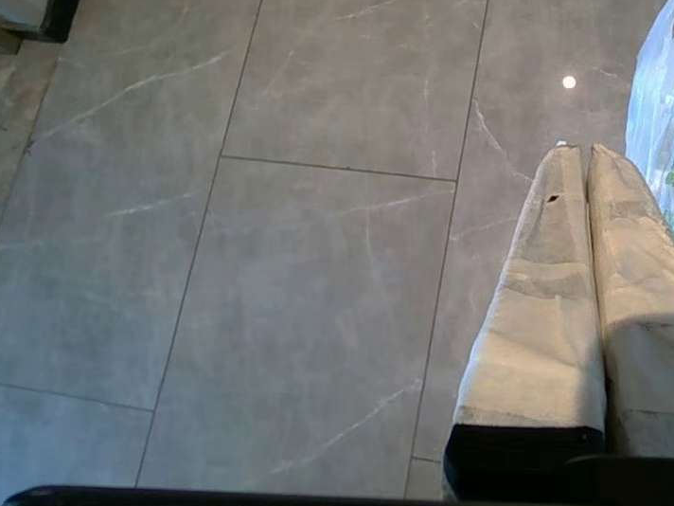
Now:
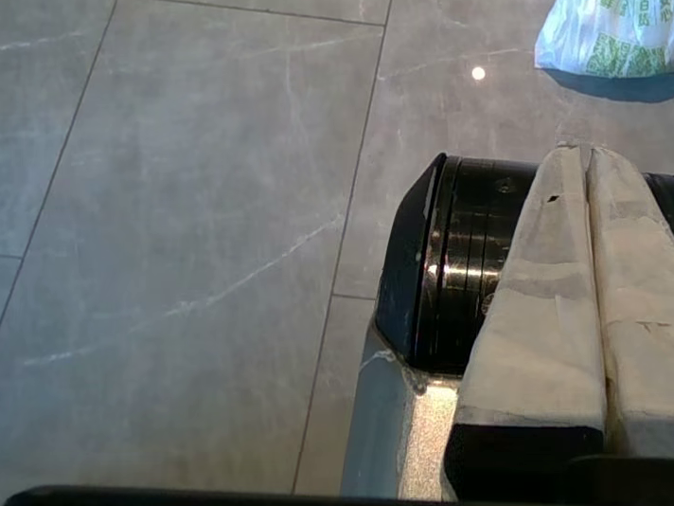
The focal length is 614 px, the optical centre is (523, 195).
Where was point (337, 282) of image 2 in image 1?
[416, 443]
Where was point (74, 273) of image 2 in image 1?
[193, 428]
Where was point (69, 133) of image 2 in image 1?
[185, 294]
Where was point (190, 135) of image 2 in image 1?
[284, 297]
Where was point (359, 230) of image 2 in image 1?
[435, 392]
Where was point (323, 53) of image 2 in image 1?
[399, 210]
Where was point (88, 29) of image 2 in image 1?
[196, 192]
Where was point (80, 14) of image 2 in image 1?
[190, 178]
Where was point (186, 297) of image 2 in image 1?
[285, 454]
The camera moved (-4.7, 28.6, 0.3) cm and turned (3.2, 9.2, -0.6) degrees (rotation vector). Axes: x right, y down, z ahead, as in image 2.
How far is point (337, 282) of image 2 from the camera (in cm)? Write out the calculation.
Match in image 1: (416, 443)
Lens distortion: small
Corrected for the turn = (416, 443) rotated by (-3.2, -9.2, 0.6) degrees = (303, 494)
Shift in y = 494 − 282 = 212 px
Pixels from centre = 494 − 195 = 299 px
Depth = (focal length × move down − pixels from centre × move ahead) ÷ shift = (614 × 28.6 − 299 × 0.3) ÷ 212 = (17560.4 − 89.7) ÷ 212 = 17470.7 ÷ 212 = 82.4 cm
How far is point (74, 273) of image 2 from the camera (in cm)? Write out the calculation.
Match in image 1: (193, 428)
Lens distortion: small
Corrected for the turn = (193, 428) rotated by (-3.2, -9.2, 0.6) degrees = (39, 492)
Shift in y = 492 − 273 = 219 px
Pixels from centre = 492 − 195 = 297 px
Depth = (focal length × move down − pixels from centre × move ahead) ÷ shift = (614 × 28.6 − 297 × 0.3) ÷ 219 = (17560.4 − 89.1) ÷ 219 = 17471.3 ÷ 219 = 79.8 cm
